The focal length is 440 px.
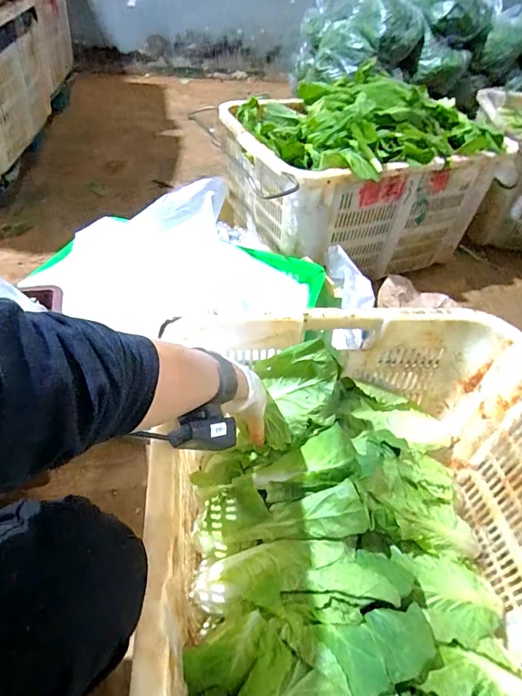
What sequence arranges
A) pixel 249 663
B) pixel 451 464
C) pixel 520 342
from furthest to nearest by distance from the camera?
pixel 451 464 > pixel 520 342 > pixel 249 663

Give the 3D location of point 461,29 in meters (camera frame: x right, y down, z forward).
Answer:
(0.892, -1.418, 1.947)

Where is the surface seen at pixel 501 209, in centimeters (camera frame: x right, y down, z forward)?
(76.4, -44.3, 138.9)

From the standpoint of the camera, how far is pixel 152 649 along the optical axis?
30.3 centimetres

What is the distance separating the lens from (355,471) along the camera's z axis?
525mm

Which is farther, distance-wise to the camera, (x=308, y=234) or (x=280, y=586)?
(x=308, y=234)

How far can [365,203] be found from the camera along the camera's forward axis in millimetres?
1024

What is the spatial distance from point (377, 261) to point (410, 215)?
14.5cm

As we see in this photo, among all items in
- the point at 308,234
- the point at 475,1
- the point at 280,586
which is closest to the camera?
the point at 280,586

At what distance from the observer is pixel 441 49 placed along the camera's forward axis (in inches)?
77.68

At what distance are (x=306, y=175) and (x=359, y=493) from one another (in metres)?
0.656

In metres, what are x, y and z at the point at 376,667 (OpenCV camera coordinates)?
(0.114, 0.315, 0.430)

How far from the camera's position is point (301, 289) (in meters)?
1.042

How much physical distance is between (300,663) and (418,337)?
42.2 centimetres

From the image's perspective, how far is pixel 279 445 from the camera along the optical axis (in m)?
0.582

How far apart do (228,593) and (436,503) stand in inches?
11.52

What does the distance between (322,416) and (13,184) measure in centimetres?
115.1

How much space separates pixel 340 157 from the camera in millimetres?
916

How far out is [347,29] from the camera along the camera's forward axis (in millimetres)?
2017

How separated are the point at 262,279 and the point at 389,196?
1.187ft

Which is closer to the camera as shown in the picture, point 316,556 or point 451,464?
point 316,556

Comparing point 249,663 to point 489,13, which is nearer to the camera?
point 249,663

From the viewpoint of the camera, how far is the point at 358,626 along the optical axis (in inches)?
17.83
